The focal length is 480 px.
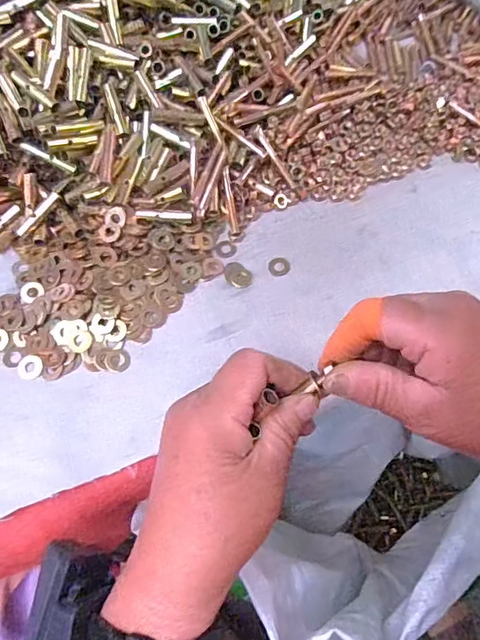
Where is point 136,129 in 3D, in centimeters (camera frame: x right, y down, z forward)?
(-8.4, -15.5, 39.4)

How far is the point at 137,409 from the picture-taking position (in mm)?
326

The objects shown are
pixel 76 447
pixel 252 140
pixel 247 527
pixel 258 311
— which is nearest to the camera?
pixel 247 527

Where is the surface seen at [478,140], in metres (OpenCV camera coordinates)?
(0.209, -0.158, 0.424)

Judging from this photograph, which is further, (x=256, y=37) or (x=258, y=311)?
(x=256, y=37)

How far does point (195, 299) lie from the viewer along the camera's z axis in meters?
0.364

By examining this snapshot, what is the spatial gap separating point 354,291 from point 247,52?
0.798 feet

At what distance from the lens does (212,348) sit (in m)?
0.346

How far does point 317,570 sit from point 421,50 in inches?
19.62

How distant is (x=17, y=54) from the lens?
0.371 meters

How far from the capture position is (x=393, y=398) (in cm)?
23.8

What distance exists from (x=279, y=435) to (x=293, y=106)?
0.296 metres

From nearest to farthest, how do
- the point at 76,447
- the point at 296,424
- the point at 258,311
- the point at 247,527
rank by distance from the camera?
the point at 247,527, the point at 296,424, the point at 76,447, the point at 258,311

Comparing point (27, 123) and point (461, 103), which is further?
point (461, 103)

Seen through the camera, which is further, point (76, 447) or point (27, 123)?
point (27, 123)

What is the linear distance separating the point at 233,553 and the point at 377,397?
10.1cm

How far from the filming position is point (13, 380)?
1.095ft

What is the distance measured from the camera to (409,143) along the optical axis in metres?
0.431

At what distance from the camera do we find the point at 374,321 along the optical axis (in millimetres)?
240

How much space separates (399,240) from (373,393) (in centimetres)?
18.3

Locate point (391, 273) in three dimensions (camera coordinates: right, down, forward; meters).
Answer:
(0.116, -0.035, 0.368)

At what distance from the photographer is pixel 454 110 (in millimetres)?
434

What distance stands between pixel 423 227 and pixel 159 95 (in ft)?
0.789
